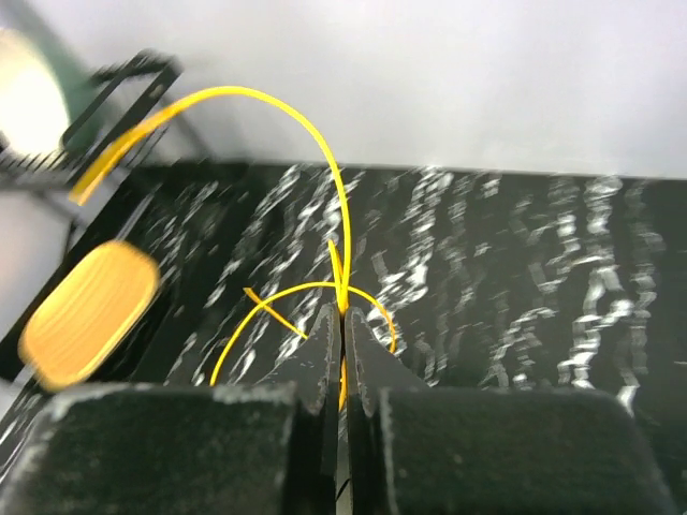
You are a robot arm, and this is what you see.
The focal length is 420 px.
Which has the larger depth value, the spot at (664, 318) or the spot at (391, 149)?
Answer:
The spot at (391, 149).
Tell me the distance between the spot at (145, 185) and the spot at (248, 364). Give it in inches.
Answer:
17.6 inches.
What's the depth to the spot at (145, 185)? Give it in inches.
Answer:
30.5 inches.
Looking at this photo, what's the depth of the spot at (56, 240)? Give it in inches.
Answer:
26.0 inches.
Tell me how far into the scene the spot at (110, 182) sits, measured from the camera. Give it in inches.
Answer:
28.5 inches.
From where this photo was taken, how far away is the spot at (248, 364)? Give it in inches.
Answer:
20.7 inches.
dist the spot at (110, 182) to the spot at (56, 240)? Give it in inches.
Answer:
5.2 inches.
